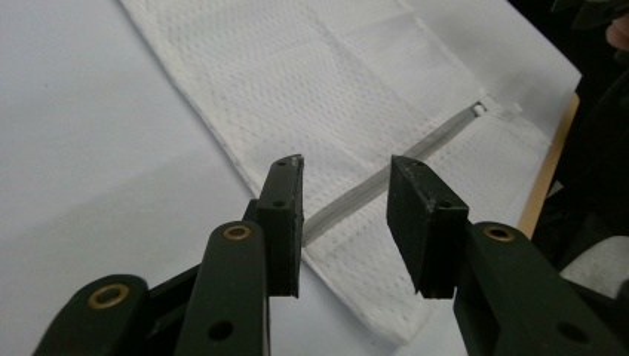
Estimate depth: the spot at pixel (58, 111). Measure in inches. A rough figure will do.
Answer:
Around 6 in.
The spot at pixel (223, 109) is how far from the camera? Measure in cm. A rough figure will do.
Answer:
Estimated at 19 cm.
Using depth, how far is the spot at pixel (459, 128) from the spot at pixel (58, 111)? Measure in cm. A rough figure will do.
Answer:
Roughly 29 cm in a straight line.
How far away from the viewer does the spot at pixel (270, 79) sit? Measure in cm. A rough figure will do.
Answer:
Roughly 22 cm from the viewpoint.
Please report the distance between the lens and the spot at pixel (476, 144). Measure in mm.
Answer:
Close to 290 mm.
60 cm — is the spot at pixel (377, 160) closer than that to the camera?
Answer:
yes
